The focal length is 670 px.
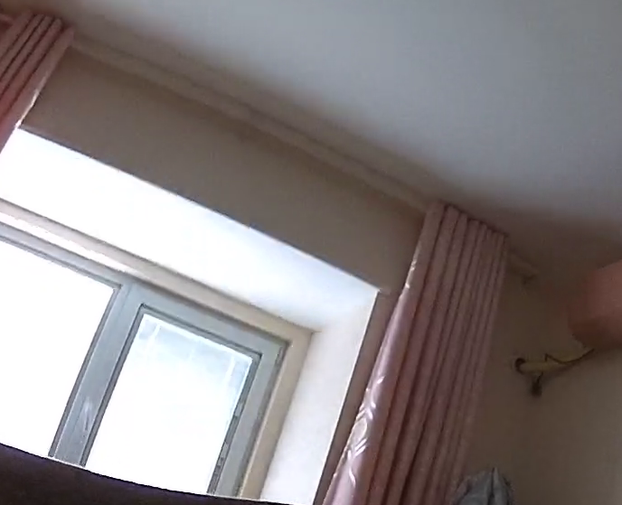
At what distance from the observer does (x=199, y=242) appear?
109.11 inches

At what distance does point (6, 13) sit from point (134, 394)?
176.7cm

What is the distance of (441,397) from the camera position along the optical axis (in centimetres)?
240.0

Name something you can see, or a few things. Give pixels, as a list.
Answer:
- bright window (135, 351)

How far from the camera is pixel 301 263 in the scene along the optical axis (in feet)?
8.765

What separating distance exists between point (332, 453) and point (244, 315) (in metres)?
0.979

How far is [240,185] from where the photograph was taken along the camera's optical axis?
8.617 ft

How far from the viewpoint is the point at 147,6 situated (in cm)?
234.1

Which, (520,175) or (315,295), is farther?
(315,295)

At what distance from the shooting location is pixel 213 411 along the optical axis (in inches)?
117.54

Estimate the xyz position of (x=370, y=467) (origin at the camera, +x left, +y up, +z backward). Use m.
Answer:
(-0.199, -0.722, -2.194)

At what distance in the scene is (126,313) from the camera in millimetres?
2993

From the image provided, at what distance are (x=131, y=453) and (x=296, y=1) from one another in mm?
1956

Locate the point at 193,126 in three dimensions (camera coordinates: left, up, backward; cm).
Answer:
(46.6, 51.8, -266.6)

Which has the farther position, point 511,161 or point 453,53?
point 511,161

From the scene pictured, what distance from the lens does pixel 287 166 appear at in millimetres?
2726

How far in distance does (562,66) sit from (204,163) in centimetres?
137.1

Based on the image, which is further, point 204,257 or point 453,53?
point 204,257
